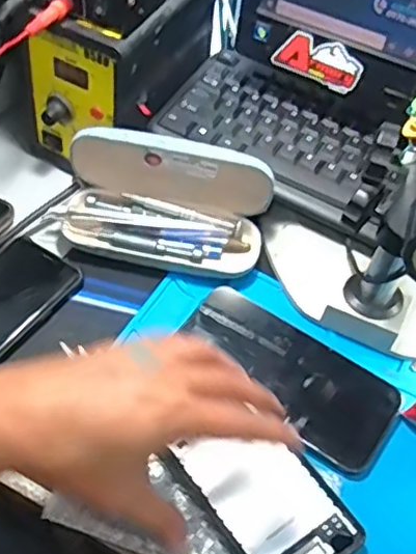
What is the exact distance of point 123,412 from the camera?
1.021 ft

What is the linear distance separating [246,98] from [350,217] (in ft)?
0.62

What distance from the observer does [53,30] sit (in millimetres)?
500

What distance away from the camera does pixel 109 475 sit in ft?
1.00

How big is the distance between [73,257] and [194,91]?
0.18 meters

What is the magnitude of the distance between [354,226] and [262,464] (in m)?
0.17

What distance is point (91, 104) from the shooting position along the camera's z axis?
0.53 m

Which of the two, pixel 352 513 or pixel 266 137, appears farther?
pixel 266 137

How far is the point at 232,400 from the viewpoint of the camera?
35.2cm

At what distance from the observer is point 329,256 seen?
1.749ft

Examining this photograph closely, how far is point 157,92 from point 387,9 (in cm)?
18.5

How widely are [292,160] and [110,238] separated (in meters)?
0.16

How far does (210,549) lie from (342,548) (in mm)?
82

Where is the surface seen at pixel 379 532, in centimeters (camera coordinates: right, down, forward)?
(10.8, 16.2, 40.4)

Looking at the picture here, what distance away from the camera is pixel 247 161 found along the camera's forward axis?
0.50 meters

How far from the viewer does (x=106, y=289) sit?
51.1 centimetres

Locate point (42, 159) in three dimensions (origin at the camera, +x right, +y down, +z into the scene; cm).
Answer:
(-14.9, -10.4, 58.5)

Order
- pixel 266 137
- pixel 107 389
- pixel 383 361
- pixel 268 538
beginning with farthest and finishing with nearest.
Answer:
pixel 266 137, pixel 383 361, pixel 268 538, pixel 107 389

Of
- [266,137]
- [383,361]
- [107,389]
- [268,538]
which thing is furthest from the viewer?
[266,137]

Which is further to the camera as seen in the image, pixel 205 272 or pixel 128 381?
pixel 205 272

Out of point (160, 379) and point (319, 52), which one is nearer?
point (160, 379)

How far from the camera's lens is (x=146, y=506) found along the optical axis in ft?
1.04

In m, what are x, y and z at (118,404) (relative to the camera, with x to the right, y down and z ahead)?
(-0.044, 0.063, 0.313)
